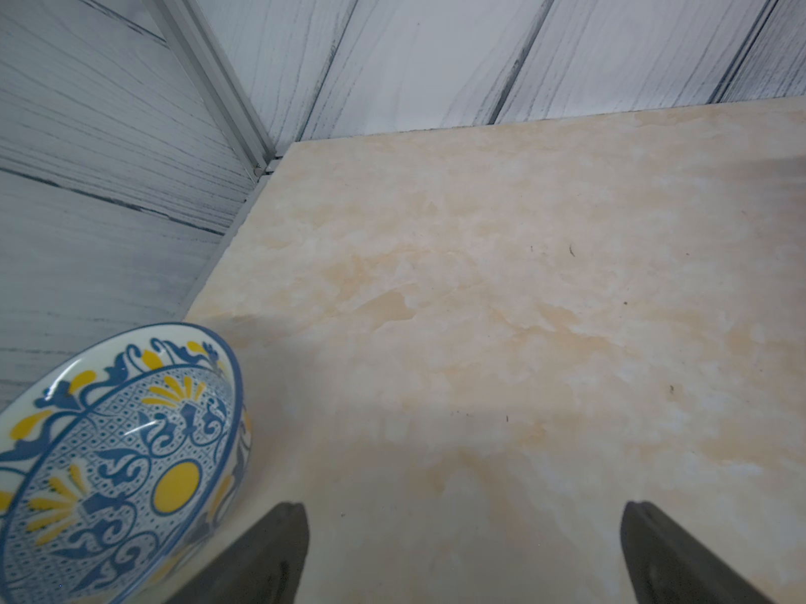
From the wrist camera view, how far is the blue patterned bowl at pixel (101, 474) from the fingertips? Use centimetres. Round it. 19
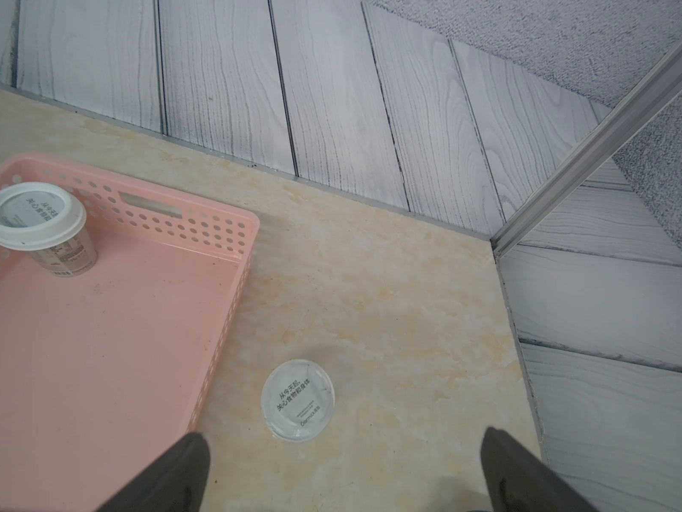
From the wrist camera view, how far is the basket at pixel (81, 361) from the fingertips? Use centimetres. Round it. 33
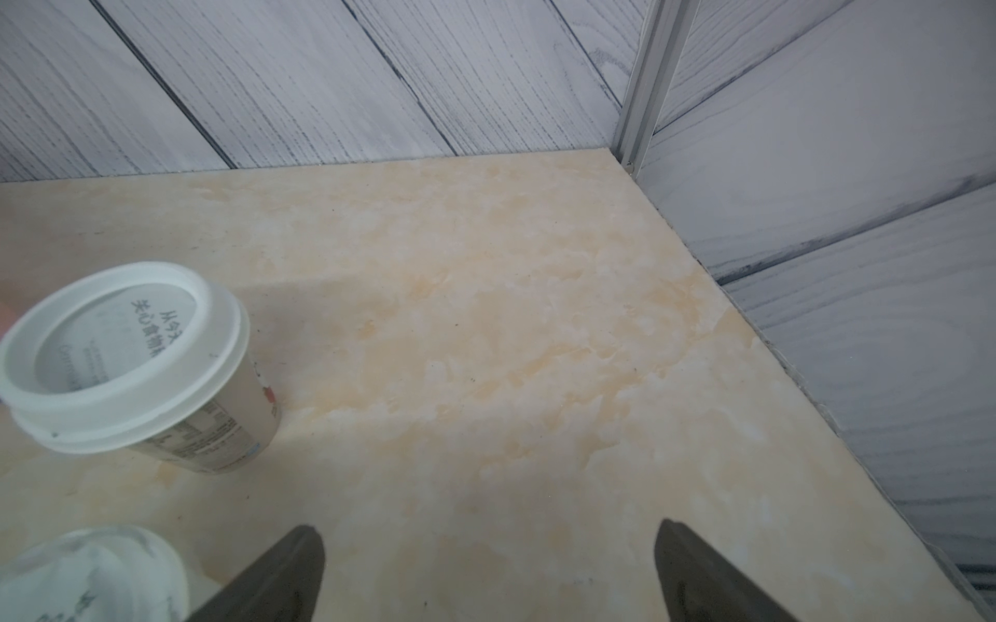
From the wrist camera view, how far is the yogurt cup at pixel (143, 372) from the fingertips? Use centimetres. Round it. 13
